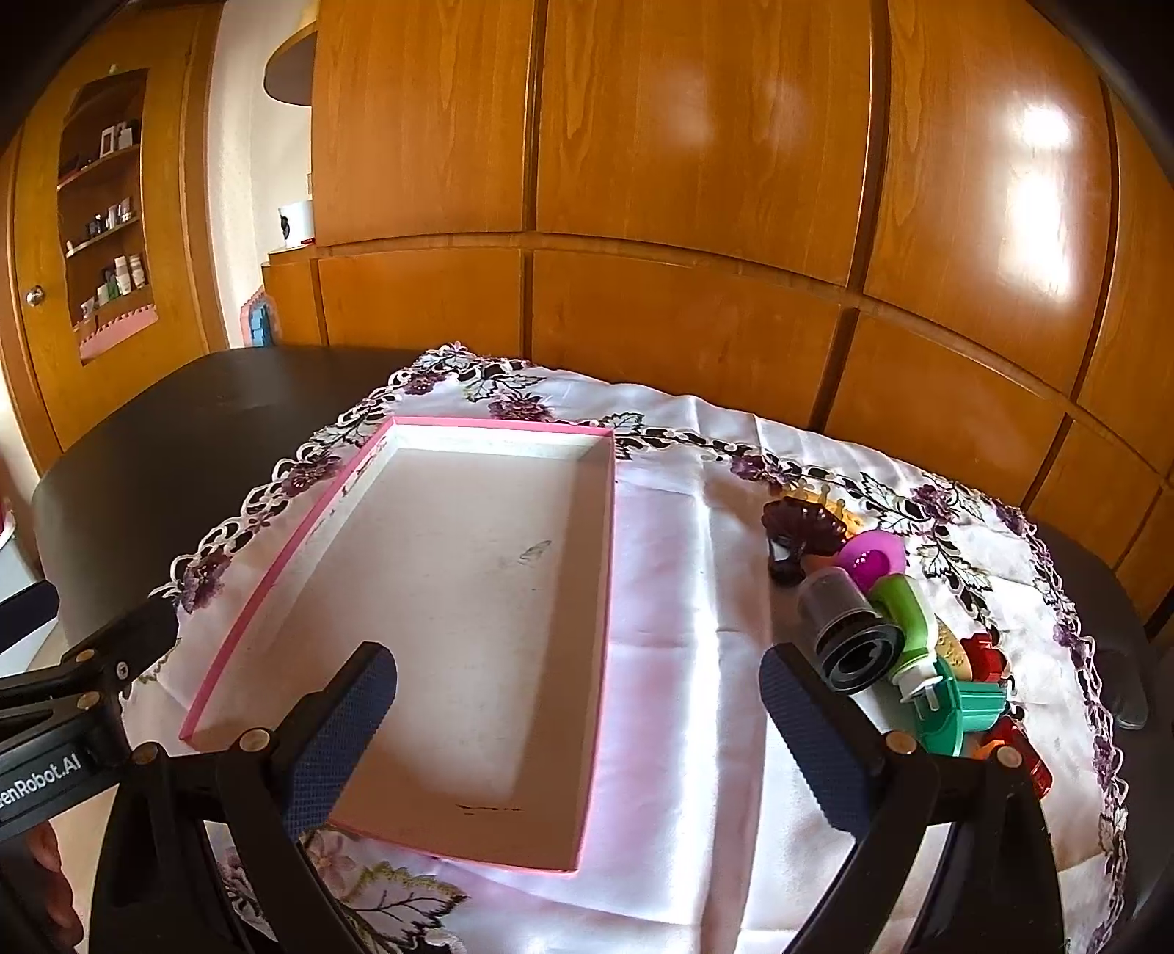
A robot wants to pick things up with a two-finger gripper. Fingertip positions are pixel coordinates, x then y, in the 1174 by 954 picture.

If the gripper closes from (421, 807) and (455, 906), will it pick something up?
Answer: Yes

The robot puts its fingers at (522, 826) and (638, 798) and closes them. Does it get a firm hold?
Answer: Yes

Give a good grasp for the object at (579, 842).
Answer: [[475, 830], [505, 905]]

